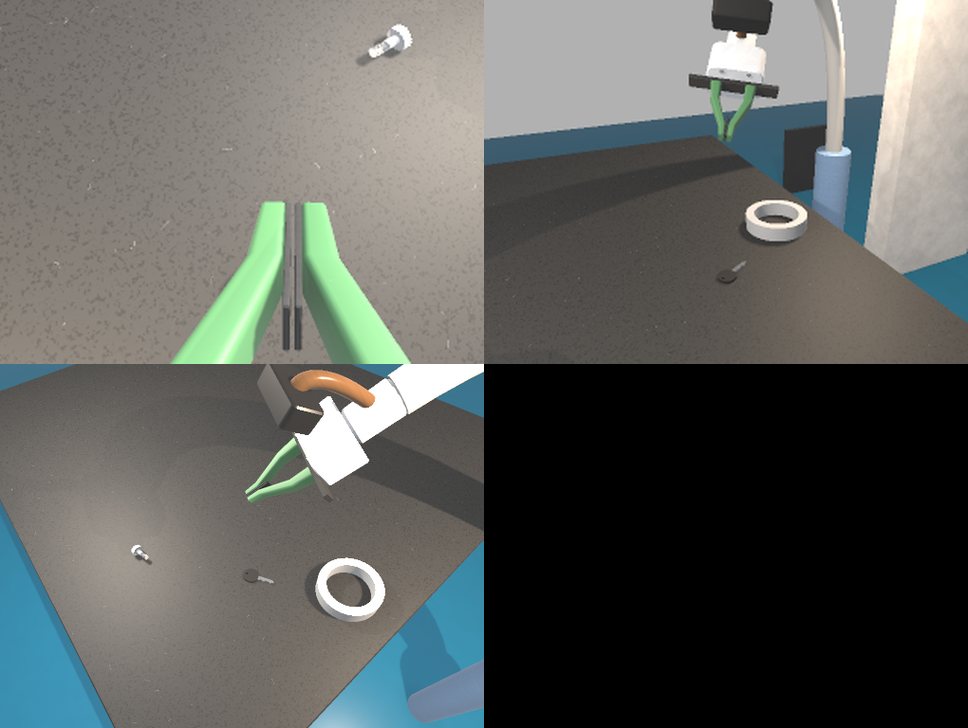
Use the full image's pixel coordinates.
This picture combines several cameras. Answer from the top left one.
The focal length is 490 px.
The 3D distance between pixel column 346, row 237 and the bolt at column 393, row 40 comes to 15.3cm.
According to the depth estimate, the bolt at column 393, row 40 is 35.6cm from the camera.
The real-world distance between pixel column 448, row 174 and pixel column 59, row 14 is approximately 30.4cm.
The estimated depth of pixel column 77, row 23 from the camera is 35.5cm.
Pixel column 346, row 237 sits 32.4cm from the camera.
